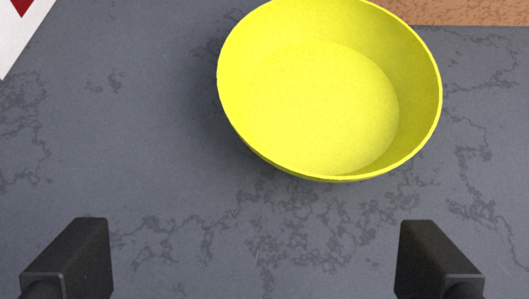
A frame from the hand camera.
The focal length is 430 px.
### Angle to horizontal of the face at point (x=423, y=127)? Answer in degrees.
approx. 70°

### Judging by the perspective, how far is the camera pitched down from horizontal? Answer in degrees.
approx. 64°

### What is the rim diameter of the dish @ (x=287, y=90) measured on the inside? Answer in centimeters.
approx. 9.4 cm

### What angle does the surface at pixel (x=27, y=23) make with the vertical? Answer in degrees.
approx. 0°

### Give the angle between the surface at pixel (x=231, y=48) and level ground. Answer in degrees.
approx. 75°

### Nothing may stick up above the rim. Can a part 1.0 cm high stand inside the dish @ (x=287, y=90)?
yes

